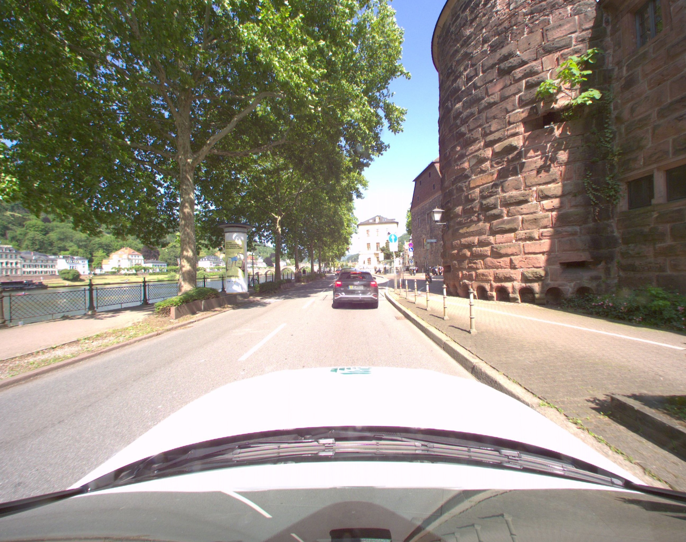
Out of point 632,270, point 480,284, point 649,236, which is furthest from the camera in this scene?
point 480,284

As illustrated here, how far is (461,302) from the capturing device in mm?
9128

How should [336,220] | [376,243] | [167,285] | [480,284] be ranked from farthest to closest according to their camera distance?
1. [376,243]
2. [336,220]
3. [167,285]
4. [480,284]

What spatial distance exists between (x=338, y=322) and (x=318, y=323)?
58 cm

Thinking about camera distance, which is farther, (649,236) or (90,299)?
(90,299)

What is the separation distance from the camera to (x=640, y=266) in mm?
6782

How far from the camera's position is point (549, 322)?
18.5ft

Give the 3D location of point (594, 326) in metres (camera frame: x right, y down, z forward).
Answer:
(4.96, 1.14, 5.16)

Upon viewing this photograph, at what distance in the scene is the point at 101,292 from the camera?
10.3m

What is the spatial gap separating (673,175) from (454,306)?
7166 millimetres

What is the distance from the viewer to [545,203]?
26.2ft

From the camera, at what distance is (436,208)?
36.9 ft

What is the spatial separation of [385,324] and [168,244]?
1580 centimetres

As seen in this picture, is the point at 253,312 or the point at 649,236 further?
the point at 253,312

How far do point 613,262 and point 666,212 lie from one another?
1664 mm

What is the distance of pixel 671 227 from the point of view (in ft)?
19.8

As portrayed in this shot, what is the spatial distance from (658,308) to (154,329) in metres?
12.3

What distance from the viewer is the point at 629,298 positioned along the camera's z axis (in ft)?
19.4

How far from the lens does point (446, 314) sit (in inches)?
263

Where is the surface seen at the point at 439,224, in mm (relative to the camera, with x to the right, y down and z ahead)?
(4017, -1951, 11204)

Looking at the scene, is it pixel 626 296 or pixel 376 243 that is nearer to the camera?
pixel 626 296

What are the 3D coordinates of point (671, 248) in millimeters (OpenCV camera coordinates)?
(7698, -499, 6109)

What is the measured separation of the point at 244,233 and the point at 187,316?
7083mm
